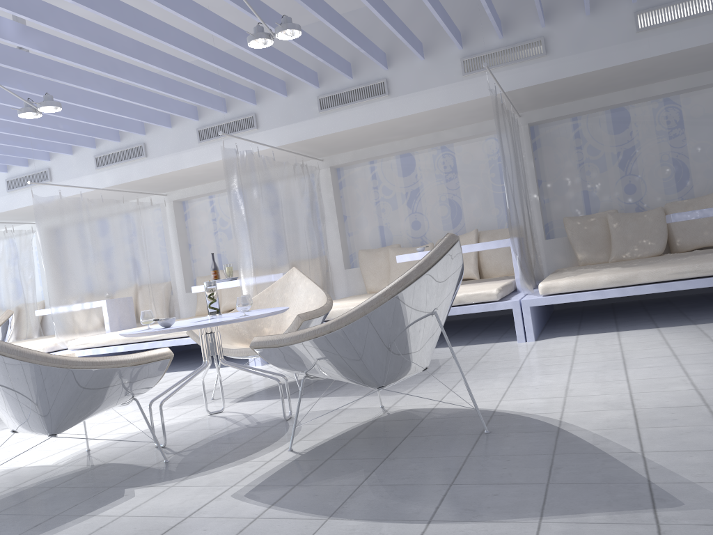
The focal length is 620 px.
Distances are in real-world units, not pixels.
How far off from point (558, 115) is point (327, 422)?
448 cm

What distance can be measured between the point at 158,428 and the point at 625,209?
4.88m

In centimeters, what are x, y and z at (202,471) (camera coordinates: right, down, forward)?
(-58, 77, 234)

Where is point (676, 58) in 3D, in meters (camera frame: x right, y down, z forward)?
(2.60, -1.70, 5.01)

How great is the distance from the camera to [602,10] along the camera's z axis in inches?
196

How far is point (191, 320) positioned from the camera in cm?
331

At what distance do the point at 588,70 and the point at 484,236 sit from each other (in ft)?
6.26

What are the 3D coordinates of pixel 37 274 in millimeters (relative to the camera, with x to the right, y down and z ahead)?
(-4650, 106, 8994)

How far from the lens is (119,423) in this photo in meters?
3.52

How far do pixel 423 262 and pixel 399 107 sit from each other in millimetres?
3698

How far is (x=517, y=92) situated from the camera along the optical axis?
5365 mm

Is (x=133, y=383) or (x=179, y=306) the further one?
(x=179, y=306)

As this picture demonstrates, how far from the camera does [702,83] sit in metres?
5.63

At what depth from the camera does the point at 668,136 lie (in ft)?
19.4

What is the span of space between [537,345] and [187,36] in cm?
337

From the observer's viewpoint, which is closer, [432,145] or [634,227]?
[634,227]

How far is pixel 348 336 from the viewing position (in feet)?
7.18

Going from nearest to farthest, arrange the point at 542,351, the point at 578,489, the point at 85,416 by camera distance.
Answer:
the point at 578,489
the point at 85,416
the point at 542,351

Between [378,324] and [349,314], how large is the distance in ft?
0.38

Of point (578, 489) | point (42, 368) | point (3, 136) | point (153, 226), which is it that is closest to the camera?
point (578, 489)

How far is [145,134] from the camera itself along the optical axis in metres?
6.69

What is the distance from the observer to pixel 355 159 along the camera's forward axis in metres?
6.89

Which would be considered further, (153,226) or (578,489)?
(153,226)
